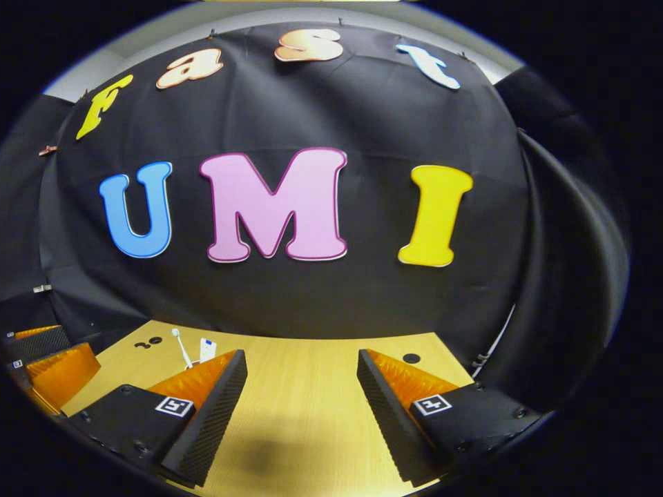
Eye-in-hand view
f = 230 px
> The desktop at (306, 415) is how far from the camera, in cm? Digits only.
36.0
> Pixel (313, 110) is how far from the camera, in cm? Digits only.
46.1
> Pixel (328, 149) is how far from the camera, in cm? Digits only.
49.0
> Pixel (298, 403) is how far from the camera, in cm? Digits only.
40.0
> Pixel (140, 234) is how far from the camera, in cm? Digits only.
47.9
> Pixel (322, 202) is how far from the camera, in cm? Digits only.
52.0
